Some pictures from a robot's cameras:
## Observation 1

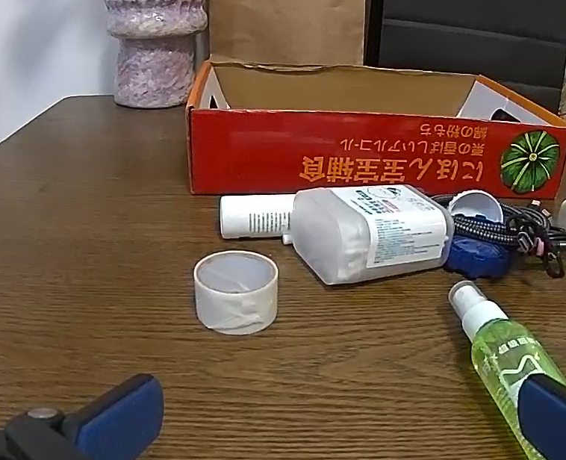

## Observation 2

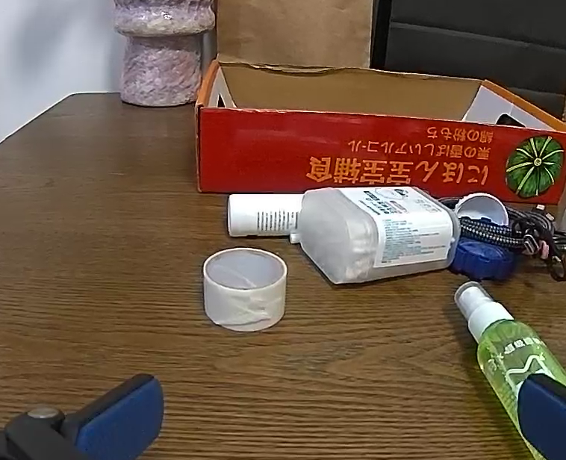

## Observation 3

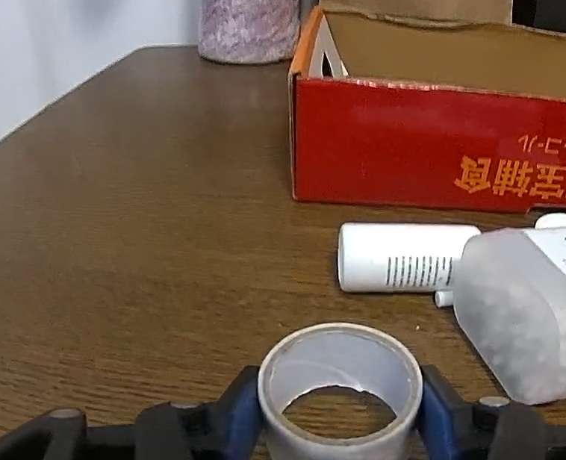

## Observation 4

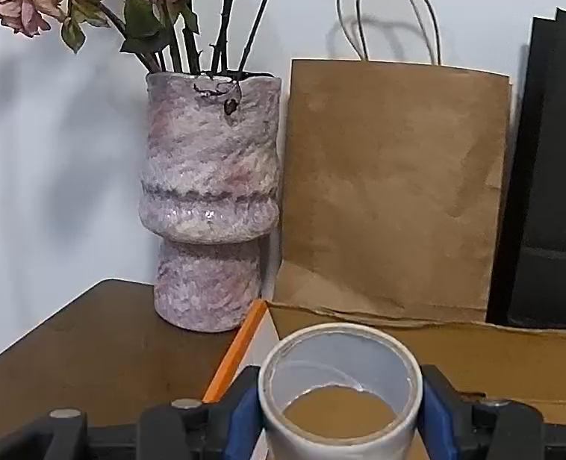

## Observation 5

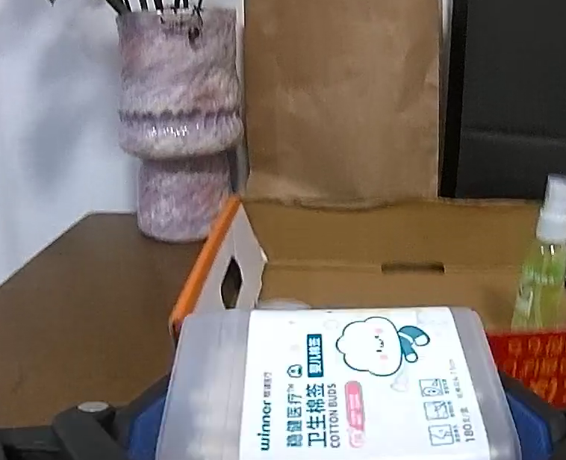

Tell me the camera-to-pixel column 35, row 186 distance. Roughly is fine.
0.73 meters from the camera.
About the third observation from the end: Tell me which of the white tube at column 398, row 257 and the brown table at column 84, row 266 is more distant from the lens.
The brown table is farther.
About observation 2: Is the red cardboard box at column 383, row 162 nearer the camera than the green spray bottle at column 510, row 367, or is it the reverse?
It looks like the green spray bottle is nearer.
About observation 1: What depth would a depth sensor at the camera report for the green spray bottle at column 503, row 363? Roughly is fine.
It's roughly 0.23 meters from the lens.
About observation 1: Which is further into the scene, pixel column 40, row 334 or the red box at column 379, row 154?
That's the red box at column 379, row 154.
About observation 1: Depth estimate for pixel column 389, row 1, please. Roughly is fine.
Approximately 0.63 meters.
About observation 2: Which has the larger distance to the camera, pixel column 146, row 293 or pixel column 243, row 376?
My answer is pixel column 146, row 293.
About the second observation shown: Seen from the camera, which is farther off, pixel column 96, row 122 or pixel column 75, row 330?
Pixel column 96, row 122 lies farther out.
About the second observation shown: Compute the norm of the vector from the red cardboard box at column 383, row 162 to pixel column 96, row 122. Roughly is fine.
Around 0.36 meters.
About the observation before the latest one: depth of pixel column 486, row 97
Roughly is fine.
Around 0.46 meters.
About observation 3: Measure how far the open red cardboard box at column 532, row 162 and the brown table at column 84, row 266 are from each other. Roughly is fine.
~0.23 meters
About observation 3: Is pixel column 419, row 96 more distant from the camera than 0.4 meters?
no
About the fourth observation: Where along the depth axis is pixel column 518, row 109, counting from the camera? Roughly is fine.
Its depth is about 0.50 meters.
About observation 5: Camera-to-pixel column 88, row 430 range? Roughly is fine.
Looks like 0.09 meters.
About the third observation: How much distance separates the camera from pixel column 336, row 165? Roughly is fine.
Pixel column 336, row 165 sits about 0.29 meters away.
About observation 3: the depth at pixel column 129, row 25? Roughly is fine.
Close to 0.67 meters.
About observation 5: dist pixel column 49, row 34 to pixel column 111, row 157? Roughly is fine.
The distance is about 0.18 meters.
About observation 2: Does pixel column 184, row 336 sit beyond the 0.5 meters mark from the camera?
no
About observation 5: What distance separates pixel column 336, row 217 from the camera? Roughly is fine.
Somewhere near 0.50 meters.
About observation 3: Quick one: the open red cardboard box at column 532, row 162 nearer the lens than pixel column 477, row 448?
no
